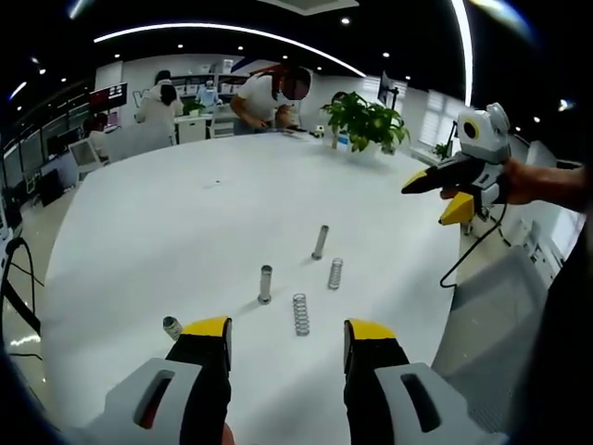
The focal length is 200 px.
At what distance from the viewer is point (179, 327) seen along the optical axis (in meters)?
0.139

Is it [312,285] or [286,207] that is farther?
[286,207]

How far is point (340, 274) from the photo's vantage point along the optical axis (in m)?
0.275

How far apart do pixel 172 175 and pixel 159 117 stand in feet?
6.201

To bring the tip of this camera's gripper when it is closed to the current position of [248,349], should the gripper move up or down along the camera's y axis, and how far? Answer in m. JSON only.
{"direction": "down", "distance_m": 0.066}

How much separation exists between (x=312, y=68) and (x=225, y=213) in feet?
23.641

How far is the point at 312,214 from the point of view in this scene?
40.9 cm

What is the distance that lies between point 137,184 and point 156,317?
0.464 meters

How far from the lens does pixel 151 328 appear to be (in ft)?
0.539

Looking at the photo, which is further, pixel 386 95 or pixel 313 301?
pixel 386 95

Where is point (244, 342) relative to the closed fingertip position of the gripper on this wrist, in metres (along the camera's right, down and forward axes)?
(-0.055, 0.060, 0.065)

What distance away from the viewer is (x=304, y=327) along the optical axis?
0.671 ft

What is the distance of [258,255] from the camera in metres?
0.292

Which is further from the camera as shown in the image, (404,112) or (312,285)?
(404,112)

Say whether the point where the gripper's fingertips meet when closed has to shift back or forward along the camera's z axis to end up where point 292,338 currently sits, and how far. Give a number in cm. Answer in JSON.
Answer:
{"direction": "forward", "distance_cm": 7.8}

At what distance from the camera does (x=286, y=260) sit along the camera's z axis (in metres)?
0.291

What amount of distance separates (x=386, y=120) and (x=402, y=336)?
2.579ft

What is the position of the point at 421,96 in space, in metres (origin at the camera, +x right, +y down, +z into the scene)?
(3.580, -3.733, 3.585)

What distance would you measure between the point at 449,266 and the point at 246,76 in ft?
19.862

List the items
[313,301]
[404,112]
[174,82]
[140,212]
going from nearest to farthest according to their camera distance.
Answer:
[313,301] < [140,212] < [174,82] < [404,112]

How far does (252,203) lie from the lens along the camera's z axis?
16.26 inches

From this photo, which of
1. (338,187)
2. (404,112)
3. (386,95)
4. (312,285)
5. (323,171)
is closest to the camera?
(312,285)

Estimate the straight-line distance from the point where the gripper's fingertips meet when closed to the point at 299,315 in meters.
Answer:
0.111

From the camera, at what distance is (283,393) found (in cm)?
14.0

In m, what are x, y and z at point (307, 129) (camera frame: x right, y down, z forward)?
(0.119, -0.815, 1.416)

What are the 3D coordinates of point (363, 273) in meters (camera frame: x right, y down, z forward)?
(0.112, 0.065, 0.288)

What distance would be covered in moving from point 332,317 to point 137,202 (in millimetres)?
485
